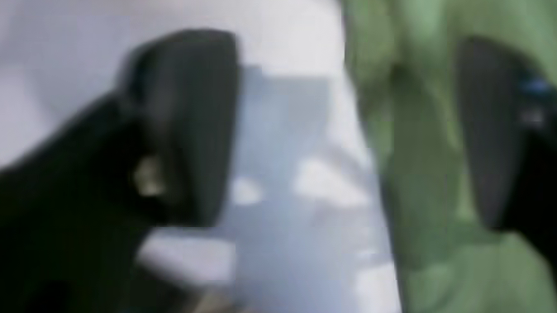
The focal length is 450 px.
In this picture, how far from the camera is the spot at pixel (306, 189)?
24.3 cm
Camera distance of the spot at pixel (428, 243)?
23.4 cm
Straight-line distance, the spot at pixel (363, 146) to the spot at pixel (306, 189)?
3.8 cm
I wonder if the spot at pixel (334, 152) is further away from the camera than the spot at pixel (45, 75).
No
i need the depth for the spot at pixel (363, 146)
22.9 cm
